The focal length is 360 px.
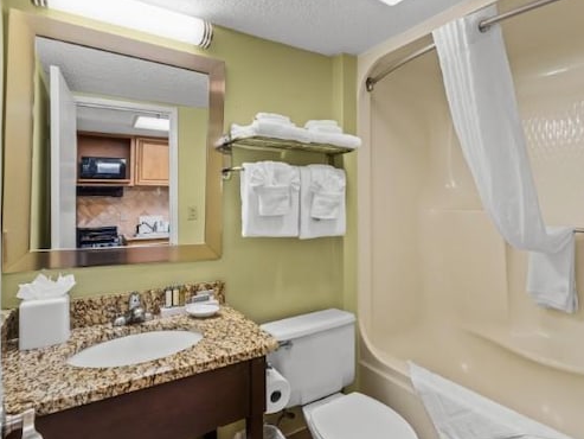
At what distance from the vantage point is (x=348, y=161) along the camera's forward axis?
2101 millimetres

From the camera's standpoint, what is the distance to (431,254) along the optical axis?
96.4 inches

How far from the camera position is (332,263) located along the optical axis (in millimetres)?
2149

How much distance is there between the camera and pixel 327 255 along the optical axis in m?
2.13

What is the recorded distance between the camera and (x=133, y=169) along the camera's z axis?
1.60 metres

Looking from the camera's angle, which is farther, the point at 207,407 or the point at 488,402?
the point at 488,402

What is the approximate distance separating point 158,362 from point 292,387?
2.49 ft

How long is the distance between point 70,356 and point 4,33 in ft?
3.86

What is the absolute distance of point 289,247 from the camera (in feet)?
6.60

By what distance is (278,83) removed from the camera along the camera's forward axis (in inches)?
77.6

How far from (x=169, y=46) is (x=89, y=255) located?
3.23ft

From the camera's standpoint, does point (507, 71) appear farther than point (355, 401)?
No

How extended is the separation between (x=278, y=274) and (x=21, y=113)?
1.29 meters

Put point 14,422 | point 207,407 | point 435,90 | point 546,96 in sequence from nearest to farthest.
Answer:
point 14,422 → point 207,407 → point 546,96 → point 435,90

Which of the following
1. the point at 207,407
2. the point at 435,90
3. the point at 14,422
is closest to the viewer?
the point at 14,422

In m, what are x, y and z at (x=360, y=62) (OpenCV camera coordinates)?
(0.41, -0.92, 2.13)

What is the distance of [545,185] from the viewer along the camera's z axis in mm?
2061

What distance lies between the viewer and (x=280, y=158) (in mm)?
1968

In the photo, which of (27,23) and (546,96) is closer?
(27,23)

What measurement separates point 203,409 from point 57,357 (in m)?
0.50

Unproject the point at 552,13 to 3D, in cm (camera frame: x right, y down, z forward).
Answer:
(130, -102, 175)

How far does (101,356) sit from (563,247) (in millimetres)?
2151

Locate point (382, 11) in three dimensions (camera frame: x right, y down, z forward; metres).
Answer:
(0.42, -0.95, 1.66)
